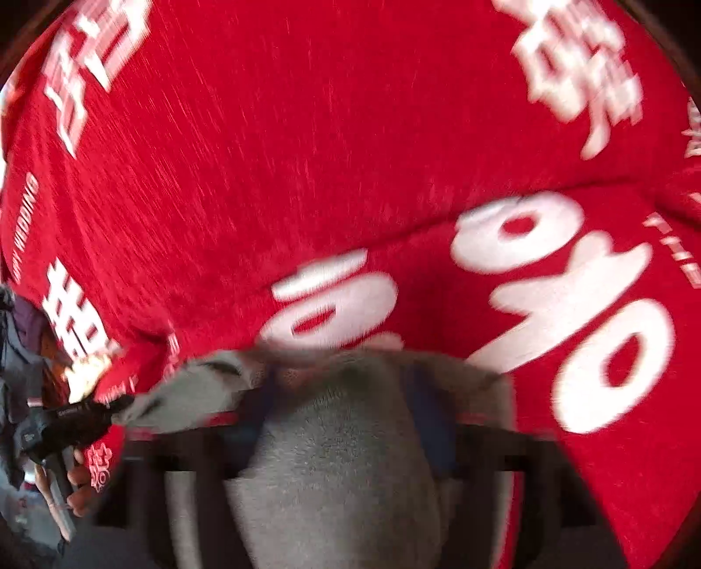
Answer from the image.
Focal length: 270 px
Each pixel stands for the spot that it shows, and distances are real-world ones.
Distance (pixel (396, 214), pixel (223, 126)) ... 149 mm
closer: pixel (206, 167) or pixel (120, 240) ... Pixel (206, 167)
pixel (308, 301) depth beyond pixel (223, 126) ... 117 mm
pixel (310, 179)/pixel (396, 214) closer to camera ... Pixel (310, 179)
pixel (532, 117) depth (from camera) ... 122 mm
